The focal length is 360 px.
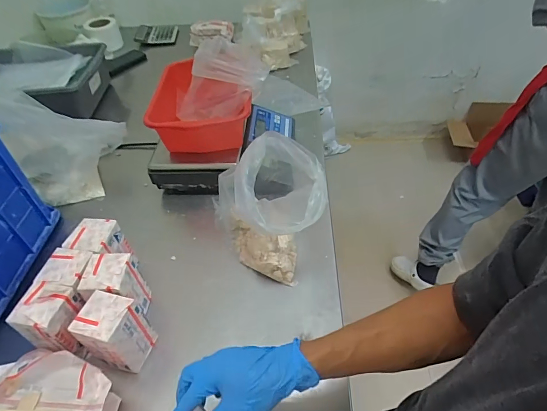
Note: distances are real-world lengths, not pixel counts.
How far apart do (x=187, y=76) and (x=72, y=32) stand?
838 mm

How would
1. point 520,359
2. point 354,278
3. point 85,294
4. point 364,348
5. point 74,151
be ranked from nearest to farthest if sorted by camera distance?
point 520,359 → point 364,348 → point 85,294 → point 74,151 → point 354,278

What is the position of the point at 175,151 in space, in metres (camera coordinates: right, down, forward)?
(-0.217, -0.119, 0.789)

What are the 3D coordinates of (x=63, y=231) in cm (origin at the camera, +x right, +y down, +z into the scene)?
(-48.3, 6.1, 81.7)

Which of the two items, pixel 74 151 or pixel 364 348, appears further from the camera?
pixel 74 151

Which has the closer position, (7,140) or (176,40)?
(7,140)

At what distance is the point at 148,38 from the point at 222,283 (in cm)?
118.8

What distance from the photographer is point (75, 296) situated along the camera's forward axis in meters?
0.547

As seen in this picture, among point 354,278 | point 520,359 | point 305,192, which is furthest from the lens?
point 354,278

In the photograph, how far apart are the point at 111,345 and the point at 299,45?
1.224 meters

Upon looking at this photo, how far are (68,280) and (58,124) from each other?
352mm

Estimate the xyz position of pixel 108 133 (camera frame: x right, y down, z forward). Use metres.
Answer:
(-0.370, -0.162, 0.795)

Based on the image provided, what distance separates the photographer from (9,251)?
26.00 inches

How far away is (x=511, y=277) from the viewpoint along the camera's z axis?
325mm

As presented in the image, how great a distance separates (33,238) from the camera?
721mm

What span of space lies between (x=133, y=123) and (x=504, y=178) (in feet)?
4.096

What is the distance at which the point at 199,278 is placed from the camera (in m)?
0.674

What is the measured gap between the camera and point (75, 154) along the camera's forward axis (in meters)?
0.810

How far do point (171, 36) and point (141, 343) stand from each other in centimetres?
124.8

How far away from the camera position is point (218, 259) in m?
0.707

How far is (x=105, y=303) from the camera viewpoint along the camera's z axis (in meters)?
0.512

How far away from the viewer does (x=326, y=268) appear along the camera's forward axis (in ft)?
2.169

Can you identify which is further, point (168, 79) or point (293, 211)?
point (168, 79)
